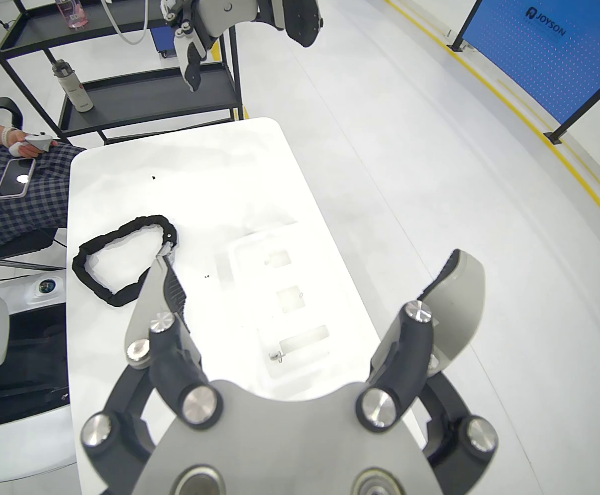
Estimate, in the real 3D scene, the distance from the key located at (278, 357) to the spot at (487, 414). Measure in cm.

Approximately 114.3 centimetres.

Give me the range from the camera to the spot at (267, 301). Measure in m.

Somewhere near 0.479 metres.

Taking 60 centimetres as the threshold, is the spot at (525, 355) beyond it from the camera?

yes

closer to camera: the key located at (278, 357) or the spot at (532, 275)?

I'd say the key located at (278, 357).

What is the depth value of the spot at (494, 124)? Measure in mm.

I'd estimate 1856 millimetres.

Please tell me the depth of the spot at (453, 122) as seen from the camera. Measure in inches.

About 70.3 inches from the camera.

